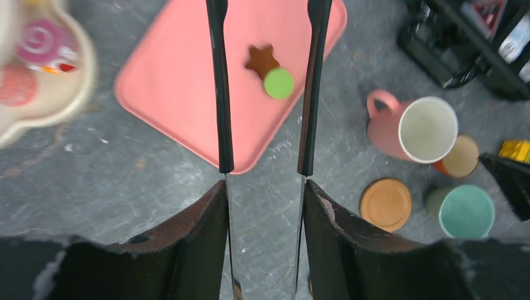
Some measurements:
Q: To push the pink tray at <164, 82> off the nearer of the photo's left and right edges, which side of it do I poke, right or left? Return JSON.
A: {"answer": "right"}
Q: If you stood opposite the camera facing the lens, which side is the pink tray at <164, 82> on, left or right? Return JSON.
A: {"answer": "right"}
